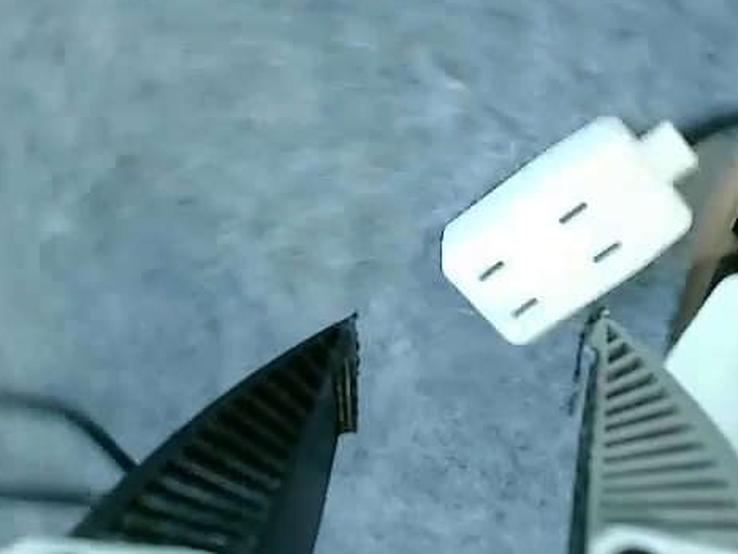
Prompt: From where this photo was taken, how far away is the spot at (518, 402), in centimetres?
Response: 20 centimetres

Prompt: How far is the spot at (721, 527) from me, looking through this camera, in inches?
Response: 3 inches

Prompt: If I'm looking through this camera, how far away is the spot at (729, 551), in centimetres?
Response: 8 centimetres

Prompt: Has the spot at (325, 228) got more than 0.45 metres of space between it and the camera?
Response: no

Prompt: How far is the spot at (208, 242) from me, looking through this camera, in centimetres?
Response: 19 centimetres

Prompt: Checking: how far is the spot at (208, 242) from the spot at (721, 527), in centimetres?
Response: 14 centimetres

